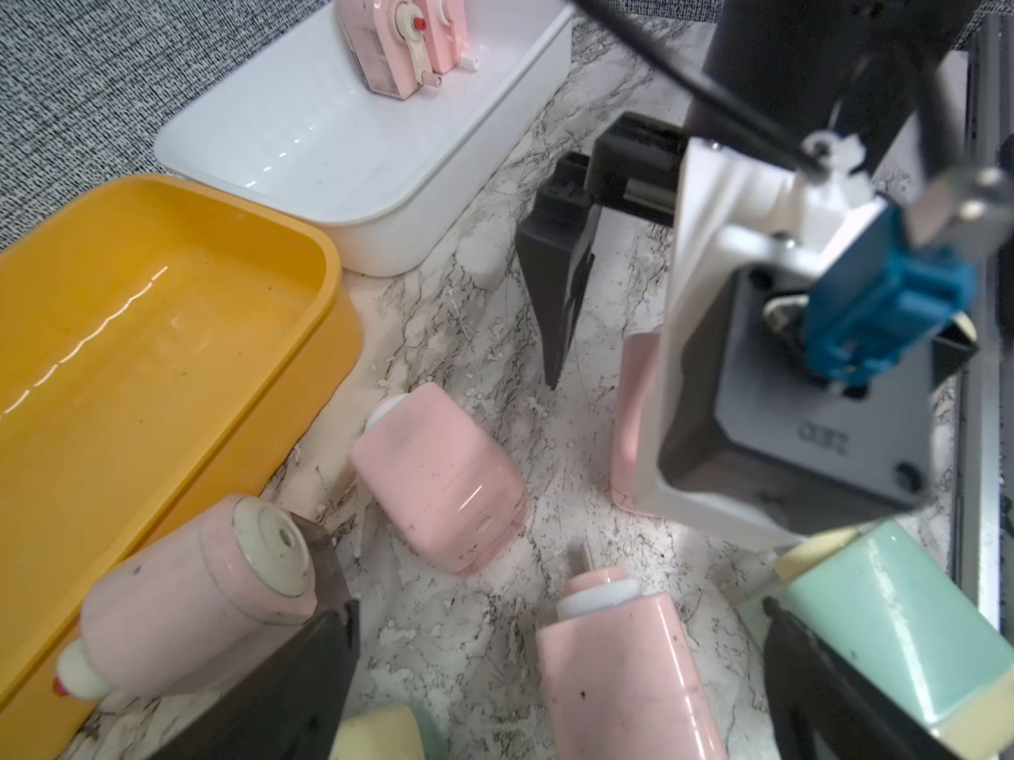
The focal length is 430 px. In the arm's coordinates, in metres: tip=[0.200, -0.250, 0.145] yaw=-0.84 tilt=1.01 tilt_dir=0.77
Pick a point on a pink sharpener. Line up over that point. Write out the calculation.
Pink sharpener: pixel (624, 675)
Going straight down, the gripper lands at: (561, 640)
Error right in the image ≈ 0.021 m
Error up in the image ≈ -0.009 m
Image right, in the arm's axes = (cos(yaw), sin(yaw)) = (cos(-0.84), sin(-0.84)) = (0.667, -0.745)
Image up, in the arm's axes = (-sin(yaw), cos(yaw)) = (0.745, 0.667)
Move = error right × image right + error up × image up = 0.021 × (0.667, -0.745) + (-0.009) × (0.745, 0.667) = (0.007, -0.022) m
New position = tip + move = (0.200, -0.250) + (0.007, -0.022) = (0.207, -0.272) m
Distance to move = √(0.007² + (-0.022)²) = 0.023 m
Lined up before moving (within 0.02 m)? 0.023 ≥ 0.02, so no
